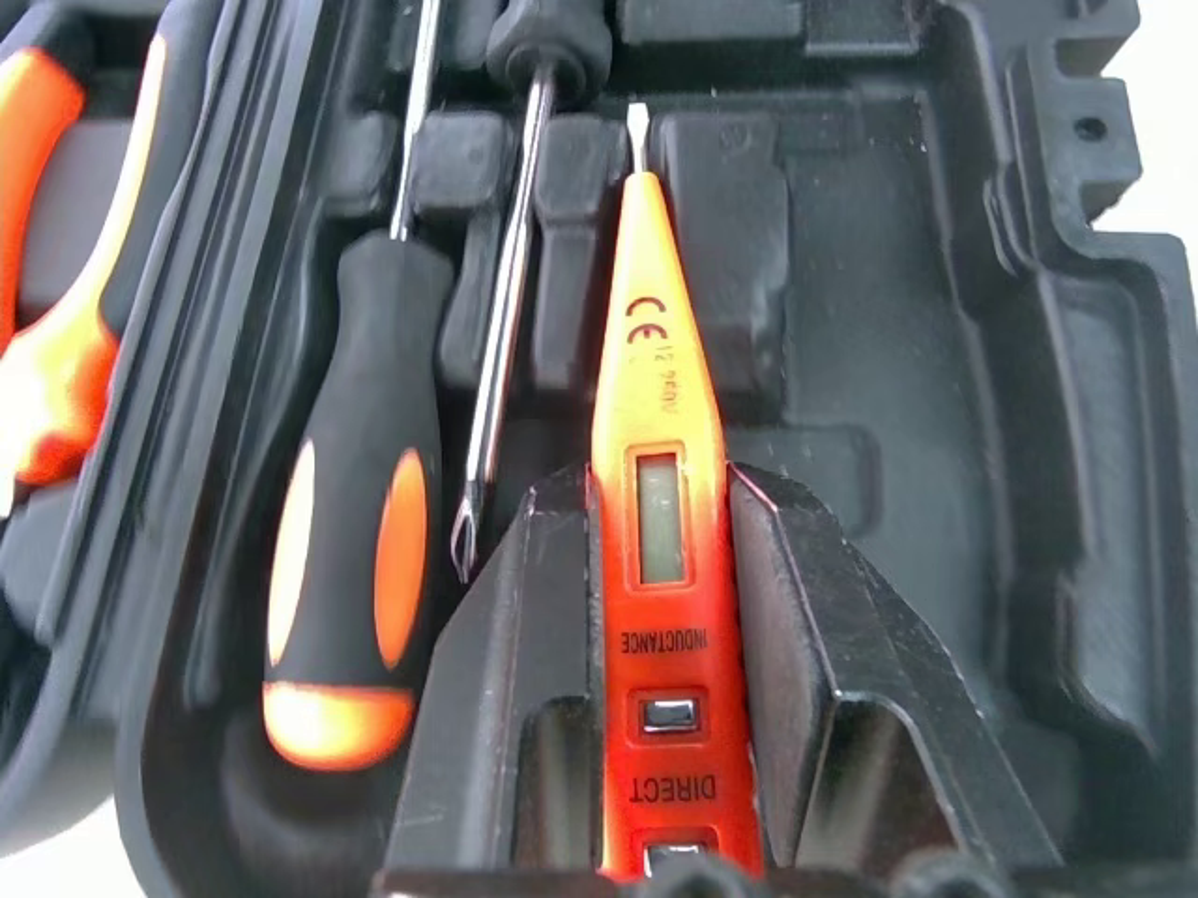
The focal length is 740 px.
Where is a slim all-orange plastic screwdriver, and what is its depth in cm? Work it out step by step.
Position in the image: (659, 564)
Endpoints: (592, 493), (725, 489)
Apparent size = sqrt((725 - 592)^2 + (493 - 489)^2) = 133 px
Actual size ≈ 1.6 cm
Distance from the camera = focal length * actual size / apparent size = 740 * 1.6 / 133 = 8.9 cm
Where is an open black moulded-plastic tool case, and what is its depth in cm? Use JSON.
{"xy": [1049, 375], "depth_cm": 10.7}
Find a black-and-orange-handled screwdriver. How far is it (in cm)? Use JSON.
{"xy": [358, 543], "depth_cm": 10.7}
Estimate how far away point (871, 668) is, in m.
0.060
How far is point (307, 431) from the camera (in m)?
0.114
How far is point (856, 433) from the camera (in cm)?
12.3
